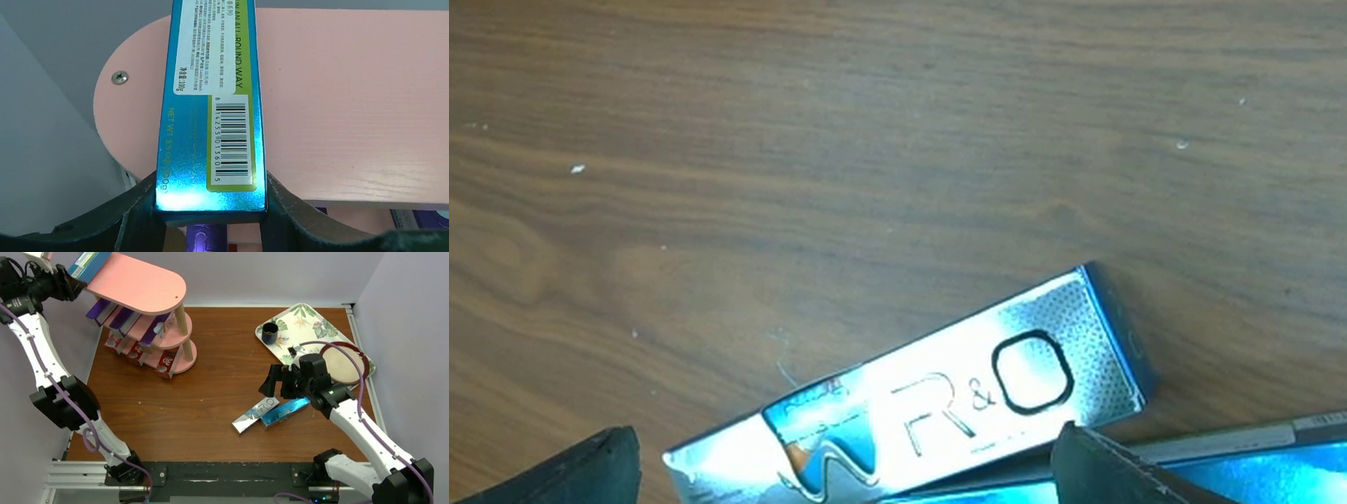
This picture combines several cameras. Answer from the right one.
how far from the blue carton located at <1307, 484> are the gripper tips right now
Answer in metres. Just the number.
0.130
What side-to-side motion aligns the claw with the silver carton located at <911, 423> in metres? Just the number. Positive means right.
0.022
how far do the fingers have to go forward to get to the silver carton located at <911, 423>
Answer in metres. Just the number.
0.060
